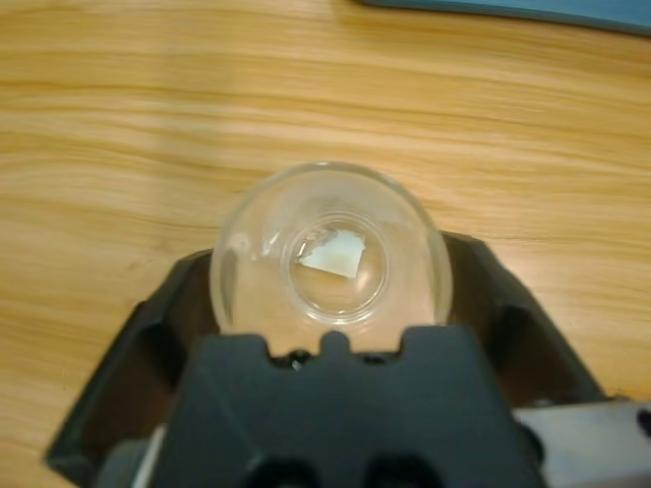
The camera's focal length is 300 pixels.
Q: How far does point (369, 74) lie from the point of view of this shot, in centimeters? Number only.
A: 16.3
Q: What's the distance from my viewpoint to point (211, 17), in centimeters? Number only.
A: 16.6
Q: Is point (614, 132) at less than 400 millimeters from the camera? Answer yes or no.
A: yes
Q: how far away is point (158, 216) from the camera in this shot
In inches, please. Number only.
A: 7.0
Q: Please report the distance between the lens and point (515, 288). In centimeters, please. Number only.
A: 8.2
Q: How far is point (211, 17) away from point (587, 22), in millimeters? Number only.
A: 201
